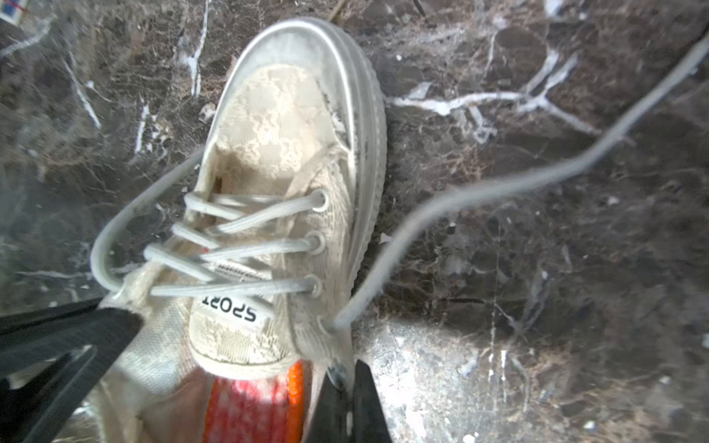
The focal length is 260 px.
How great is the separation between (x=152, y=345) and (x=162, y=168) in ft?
0.484

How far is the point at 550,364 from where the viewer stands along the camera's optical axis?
0.437 ft

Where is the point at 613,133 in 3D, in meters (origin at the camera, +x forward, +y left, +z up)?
(0.131, -0.126, 0.040)

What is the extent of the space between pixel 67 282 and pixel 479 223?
0.355m

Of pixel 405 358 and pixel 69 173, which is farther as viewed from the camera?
pixel 69 173

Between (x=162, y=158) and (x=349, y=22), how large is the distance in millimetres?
175

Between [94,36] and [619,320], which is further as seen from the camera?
[94,36]

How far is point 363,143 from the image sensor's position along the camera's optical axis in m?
0.116

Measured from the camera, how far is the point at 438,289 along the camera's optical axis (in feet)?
0.487

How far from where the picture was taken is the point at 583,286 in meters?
0.131

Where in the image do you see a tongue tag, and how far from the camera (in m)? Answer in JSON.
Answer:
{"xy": [231, 308], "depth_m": 0.106}

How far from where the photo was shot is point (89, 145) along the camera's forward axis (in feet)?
0.756

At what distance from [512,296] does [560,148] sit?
7.5 centimetres

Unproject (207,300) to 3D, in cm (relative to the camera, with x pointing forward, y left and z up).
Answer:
(11.0, 6.5, -3.3)

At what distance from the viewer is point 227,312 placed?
0.107 meters

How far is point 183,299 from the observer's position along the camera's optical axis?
11.3 centimetres

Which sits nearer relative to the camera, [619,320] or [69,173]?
[619,320]

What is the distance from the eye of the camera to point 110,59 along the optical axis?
0.743 feet
